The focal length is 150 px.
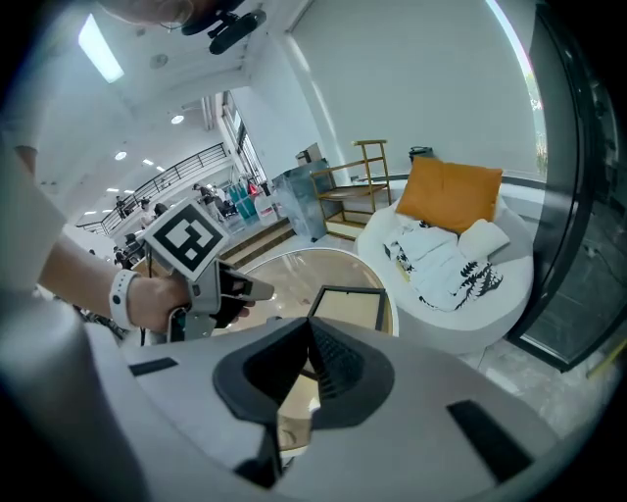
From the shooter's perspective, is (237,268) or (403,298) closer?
(403,298)

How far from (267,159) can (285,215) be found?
1.355 m

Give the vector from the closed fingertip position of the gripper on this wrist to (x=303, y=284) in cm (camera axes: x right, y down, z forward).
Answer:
(-3.0, 9.9, 51.7)

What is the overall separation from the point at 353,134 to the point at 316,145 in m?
0.406

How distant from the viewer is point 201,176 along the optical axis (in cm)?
515.2

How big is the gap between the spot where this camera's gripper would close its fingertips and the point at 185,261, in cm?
11.6

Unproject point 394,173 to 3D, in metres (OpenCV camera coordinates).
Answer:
(0.766, -0.708, 1.188)

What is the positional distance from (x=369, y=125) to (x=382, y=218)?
3.012 ft

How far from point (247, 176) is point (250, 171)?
0.317 metres

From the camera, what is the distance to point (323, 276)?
0.571m

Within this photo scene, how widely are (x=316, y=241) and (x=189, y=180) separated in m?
6.882

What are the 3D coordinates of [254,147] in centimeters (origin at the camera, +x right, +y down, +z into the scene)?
(-129.5, -229.0, 283.9)

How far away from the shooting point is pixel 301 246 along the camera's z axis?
1633 millimetres

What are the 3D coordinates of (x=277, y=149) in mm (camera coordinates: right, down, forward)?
(-556, -1630, 2130)

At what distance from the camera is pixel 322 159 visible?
1.402 m

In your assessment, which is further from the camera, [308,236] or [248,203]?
[248,203]

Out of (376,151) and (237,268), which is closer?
(376,151)

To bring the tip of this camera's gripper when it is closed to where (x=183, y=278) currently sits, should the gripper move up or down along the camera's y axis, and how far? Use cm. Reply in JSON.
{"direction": "up", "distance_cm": 2.2}

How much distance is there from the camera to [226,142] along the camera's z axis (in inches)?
183.90

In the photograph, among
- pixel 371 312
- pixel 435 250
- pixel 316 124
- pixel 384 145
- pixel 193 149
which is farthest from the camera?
pixel 193 149

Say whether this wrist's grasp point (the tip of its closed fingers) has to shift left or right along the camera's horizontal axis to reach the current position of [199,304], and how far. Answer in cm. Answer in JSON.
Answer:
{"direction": "left", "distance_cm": 10.4}

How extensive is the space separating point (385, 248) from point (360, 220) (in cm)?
81.3

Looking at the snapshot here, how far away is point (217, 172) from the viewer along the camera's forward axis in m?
5.441

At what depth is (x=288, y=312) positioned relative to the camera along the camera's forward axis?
0.637 m

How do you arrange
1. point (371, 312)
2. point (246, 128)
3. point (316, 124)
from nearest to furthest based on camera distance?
point (371, 312) → point (316, 124) → point (246, 128)

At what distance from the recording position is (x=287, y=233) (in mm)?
1963

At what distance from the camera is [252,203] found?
3337mm
